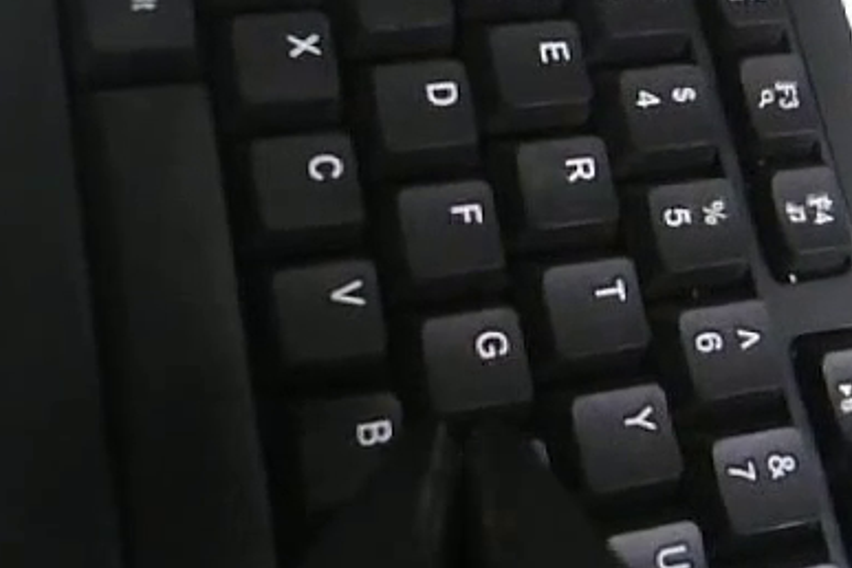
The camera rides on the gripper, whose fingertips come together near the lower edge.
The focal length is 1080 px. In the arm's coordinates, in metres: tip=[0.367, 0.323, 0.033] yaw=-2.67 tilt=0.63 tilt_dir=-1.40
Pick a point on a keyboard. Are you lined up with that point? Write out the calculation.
Keyboard: pixel (375, 97)
Spot straight below the gripper: (413, 549)
Gap right in the image: about -0.007 m
Gap up in the image: about 0.063 m
Image right, in the arm's axes = (cos(yaw), sin(yaw)) = (cos(-2.67), sin(-2.67)) = (-0.891, -0.454)
Image up, in the arm's axes = (-sin(yaw), cos(yaw)) = (0.454, -0.891)
Move = gap right * image right + gap up * image up = -0.007 * (-0.891, -0.454) + 0.063 * (0.454, -0.891) = (0.035, -0.053) m
Goal = tip + move = (0.367, 0.323) + (0.035, -0.053) = (0.402, 0.270) m
Distance to move = sqrt(0.035^2 + (-0.053)^2) = 0.064 m
Lined up (within 0.02 m)? 0.064 >= 0.02, so no
